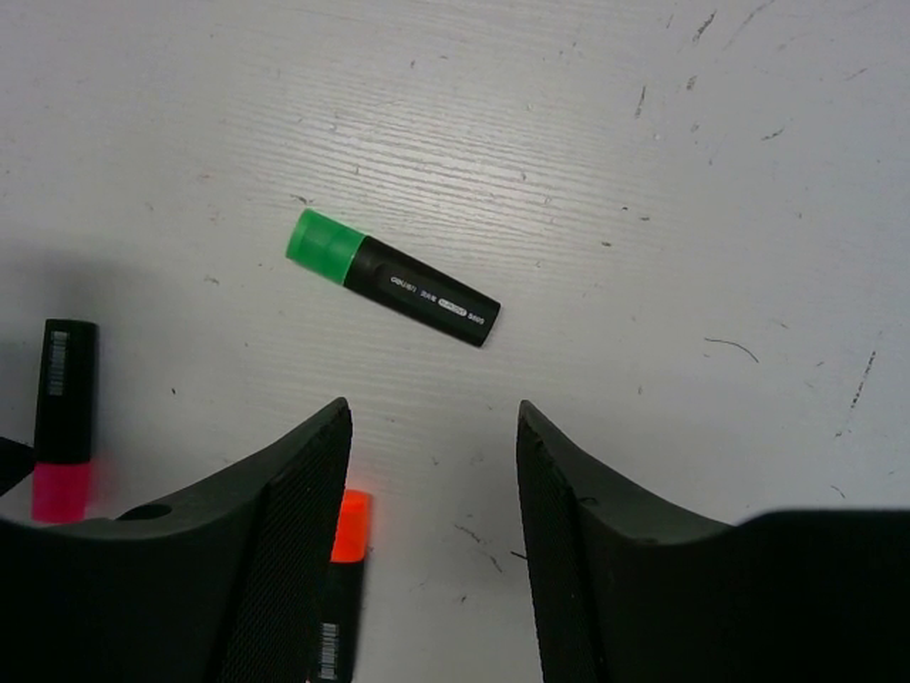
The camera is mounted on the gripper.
What's the distance from my viewpoint to the green-ended highlighter seen at (327, 248)? Report lengths in inches.
10.4
The green-ended highlighter seen at (327, 248) sideways from the fingers: how far? Report lengths in inches. Use signs: + is right.
-2.2
